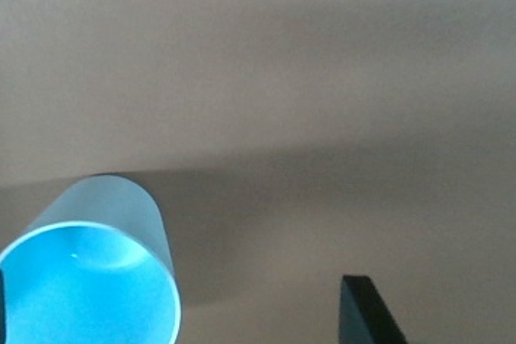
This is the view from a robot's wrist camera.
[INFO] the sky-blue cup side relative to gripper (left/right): left
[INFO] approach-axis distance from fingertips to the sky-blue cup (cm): 11.6
